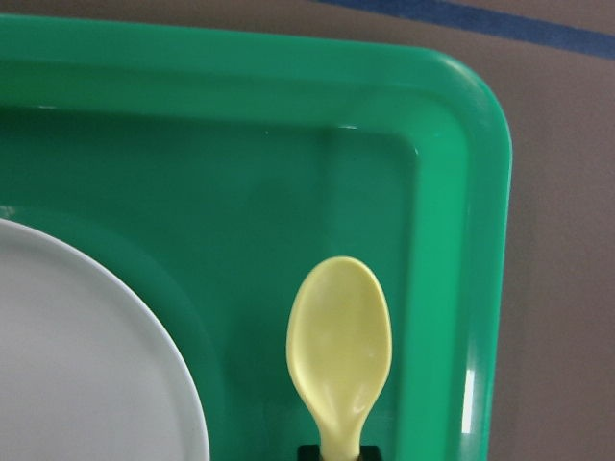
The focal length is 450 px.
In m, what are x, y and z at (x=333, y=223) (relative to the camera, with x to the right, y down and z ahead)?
(0.011, -0.004, 0.182)

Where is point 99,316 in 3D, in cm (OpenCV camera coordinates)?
(-8.0, 3.2, 17.1)

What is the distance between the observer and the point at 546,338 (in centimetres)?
19.3

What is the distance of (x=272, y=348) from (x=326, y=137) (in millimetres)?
89

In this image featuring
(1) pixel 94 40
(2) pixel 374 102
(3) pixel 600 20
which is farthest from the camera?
(3) pixel 600 20

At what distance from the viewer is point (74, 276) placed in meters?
0.17

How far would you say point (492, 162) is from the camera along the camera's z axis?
154 millimetres

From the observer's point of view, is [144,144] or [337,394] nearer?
[337,394]

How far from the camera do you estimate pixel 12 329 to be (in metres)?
0.17

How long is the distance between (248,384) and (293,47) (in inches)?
5.18

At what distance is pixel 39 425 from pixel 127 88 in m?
0.14

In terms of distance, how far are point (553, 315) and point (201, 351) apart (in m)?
0.15

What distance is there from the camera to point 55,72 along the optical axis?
15.0 cm

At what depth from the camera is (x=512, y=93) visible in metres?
0.18

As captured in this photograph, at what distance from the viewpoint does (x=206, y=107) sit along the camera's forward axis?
0.17m

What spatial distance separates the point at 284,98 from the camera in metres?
0.16

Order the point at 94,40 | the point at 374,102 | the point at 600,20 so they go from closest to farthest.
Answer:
the point at 94,40
the point at 374,102
the point at 600,20

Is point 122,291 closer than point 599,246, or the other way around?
point 122,291

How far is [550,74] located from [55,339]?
0.736 ft

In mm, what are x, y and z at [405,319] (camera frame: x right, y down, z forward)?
(41, 36, 186)

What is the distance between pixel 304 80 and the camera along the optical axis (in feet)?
0.48

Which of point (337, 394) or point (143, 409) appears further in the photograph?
point (143, 409)
